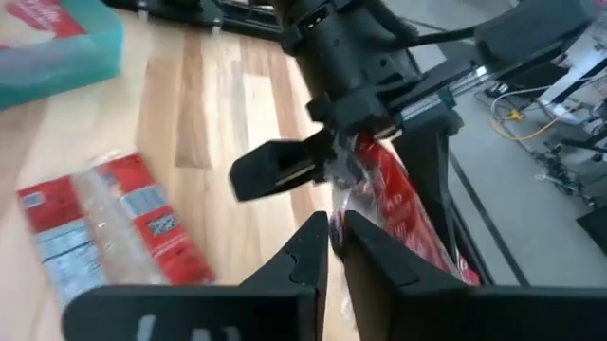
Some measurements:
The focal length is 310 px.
Q1. So which is further, the spot at pixel (248, 237) or the spot at pixel (489, 66)?
A1. the spot at pixel (248, 237)

Q2. What's the range from the camera to the spot at pixel (44, 260)? A rough figure will do. Spell it out.
A2. two hundred forty-one millimetres

Q3. Need the farther of the spot at pixel (188, 124) and the spot at pixel (256, 257) from the camera.
A3. the spot at pixel (188, 124)

